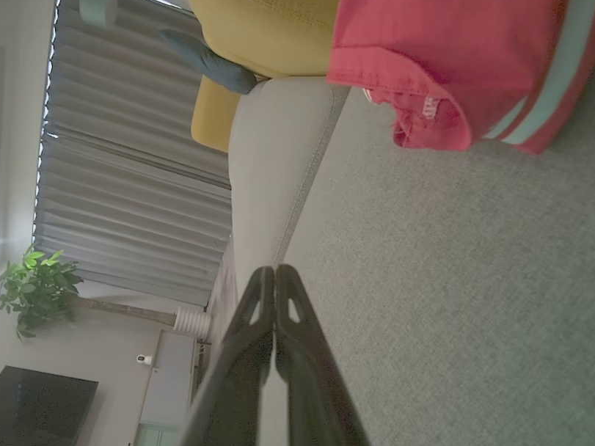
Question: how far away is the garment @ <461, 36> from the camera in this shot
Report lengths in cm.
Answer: 14.2 centimetres

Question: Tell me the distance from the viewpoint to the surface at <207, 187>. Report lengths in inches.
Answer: 150.3 inches

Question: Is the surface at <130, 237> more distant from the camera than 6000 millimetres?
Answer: no

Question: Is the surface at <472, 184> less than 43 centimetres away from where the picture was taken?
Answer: yes

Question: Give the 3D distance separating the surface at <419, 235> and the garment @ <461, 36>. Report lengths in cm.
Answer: 10.6 centimetres

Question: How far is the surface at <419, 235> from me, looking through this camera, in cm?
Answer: 21.4 centimetres

